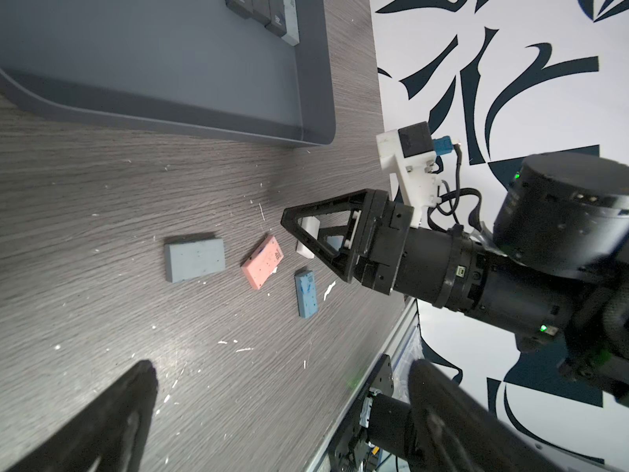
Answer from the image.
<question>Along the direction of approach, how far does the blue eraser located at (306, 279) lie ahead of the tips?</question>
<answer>Around 17.8 centimetres</answer>
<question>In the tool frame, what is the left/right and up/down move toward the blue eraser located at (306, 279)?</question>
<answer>Right 3.3 centimetres, then down 9.5 centimetres</answer>
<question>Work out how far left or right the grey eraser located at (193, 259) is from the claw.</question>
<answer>Left 6.2 centimetres</answer>
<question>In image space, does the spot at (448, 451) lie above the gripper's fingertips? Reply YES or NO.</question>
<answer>NO</answer>
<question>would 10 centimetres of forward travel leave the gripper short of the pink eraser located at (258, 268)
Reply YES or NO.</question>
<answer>YES</answer>
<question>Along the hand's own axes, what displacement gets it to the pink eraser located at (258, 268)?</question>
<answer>Left 1.7 centimetres, then down 5.3 centimetres, then forward 13.9 centimetres</answer>
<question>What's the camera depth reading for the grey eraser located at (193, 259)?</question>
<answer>Around 19.3 centimetres</answer>
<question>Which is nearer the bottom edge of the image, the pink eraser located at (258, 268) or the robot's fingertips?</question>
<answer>The robot's fingertips</answer>
